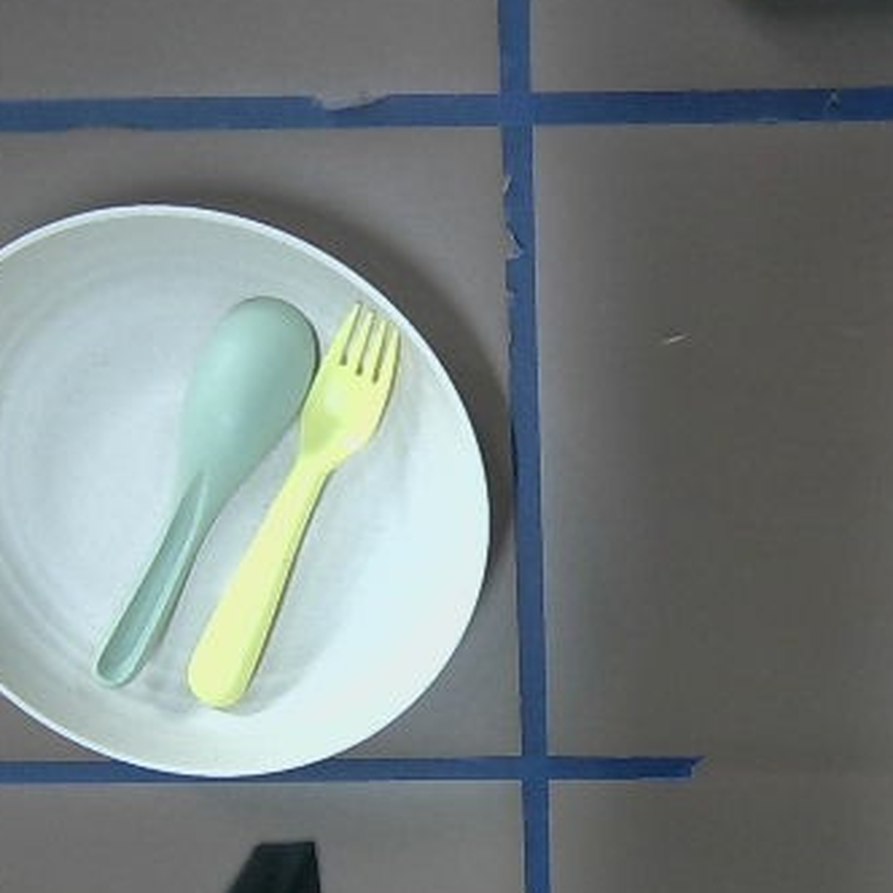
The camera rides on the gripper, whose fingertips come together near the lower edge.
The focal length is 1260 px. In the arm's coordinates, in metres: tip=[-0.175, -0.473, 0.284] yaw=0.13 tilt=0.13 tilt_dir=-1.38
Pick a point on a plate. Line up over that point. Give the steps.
Plate: at (20, 480)
Spot straight below the gripper: (649, 392)
Offset right in the picture ≈ -0.218 m
Offset up in the picture ≈ -0.025 m
Picture right, in the arm's axes = (cos(yaw), sin(yaw)) = (cos(0.13), sin(0.13)) = (0.992, 0.130)
Picture up, in the arm's axes = (-sin(yaw), cos(yaw)) = (-0.130, 0.992)
Move = offset right × picture right + offset up × picture up = -0.218 × (0.992, 0.130) + (-0.025) × (-0.130, 0.992) = (-0.213, -0.053) m
Target = tip + move = (-0.175, -0.473) + (-0.213, -0.053) = (-0.388, -0.526) m
Distance to move = √((-0.213)² + (-0.053)²) = 0.219 m
Lined up already (within 0.02 m)? 0.219 ≥ 0.02, so no
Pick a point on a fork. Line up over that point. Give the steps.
Fork: at (294, 515)
Spot straight below the gripper: (649, 392)
Offset right in the picture ≈ -0.122 m
Offset up in the picture ≈ -0.038 m
Picture right, in the arm's axes = (cos(yaw), sin(yaw)) = (cos(0.13), sin(0.13)) = (0.992, 0.130)
Picture up, in the arm's axes = (-sin(yaw), cos(yaw)) = (-0.130, 0.992)
Move = offset right × picture right + offset up × picture up = -0.122 × (0.992, 0.130) + (-0.038) × (-0.130, 0.992) = (-0.116, -0.054) m
Target = tip + move = (-0.175, -0.473) + (-0.116, -0.054) = (-0.291, -0.527) m
Distance to move = √((-0.116)² + (-0.054)²) = 0.128 m
Lined up already (within 0.02 m)? 0.128 ≥ 0.02, so no
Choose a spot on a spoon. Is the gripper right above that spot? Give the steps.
Spoon: at (205, 469)
Spot straight below the gripper: (649, 392)
Offset right in the picture ≈ -0.149 m
Offset up in the picture ≈ -0.019 m
Picture right, in the arm's axes = (cos(yaw), sin(yaw)) = (cos(0.13), sin(0.13)) = (0.992, 0.130)
Picture up, in the arm's axes = (-sin(yaw), cos(yaw)) = (-0.130, 0.992)
Move = offset right × picture right + offset up × picture up = -0.149 × (0.992, 0.130) + (-0.019) × (-0.130, 0.992) = (-0.145, -0.038) m
Target = tip + move = (-0.175, -0.473) + (-0.145, -0.038) = (-0.320, -0.511) m
Distance to move = √((-0.145)² + (-0.038)²) = 0.150 m
Lined up (within 0.02 m)? 0.150 ≥ 0.02, so no
